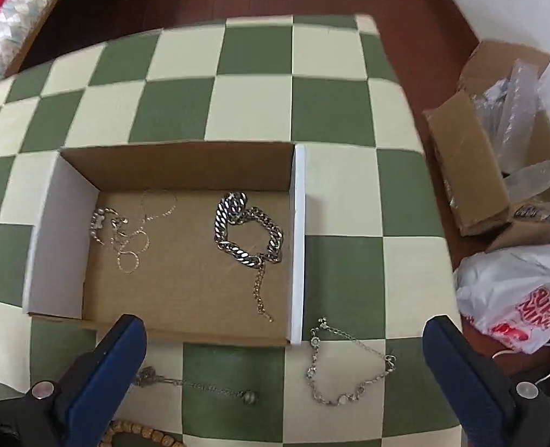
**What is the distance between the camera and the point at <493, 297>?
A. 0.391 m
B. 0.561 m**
B. 0.561 m

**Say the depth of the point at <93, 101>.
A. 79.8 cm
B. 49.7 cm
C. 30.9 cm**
C. 30.9 cm

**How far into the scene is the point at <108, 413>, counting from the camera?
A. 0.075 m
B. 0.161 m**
A. 0.075 m

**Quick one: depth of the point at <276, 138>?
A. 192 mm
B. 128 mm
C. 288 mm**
C. 288 mm

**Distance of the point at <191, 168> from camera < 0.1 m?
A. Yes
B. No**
B. No

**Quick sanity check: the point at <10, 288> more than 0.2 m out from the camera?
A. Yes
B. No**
A. Yes

